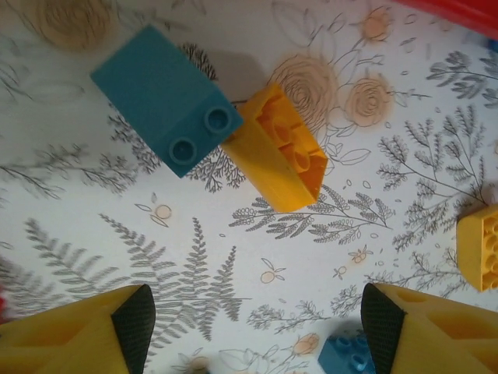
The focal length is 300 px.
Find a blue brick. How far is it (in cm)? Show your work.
Position in the image: (173, 107)
Endpoints: (133, 128), (199, 70)
Size in pixels = √((199 − 133)² + (128 − 70)²) = 88 px
Actual size ≈ 3.1 cm
Depth = focal length × actual size ÷ size in pixels = 300 × 3.1 ÷ 88 = 10.6 cm
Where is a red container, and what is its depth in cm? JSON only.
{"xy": [476, 15], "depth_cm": 13.7}
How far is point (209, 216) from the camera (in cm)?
15.8
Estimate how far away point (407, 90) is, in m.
0.175
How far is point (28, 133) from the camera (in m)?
0.123
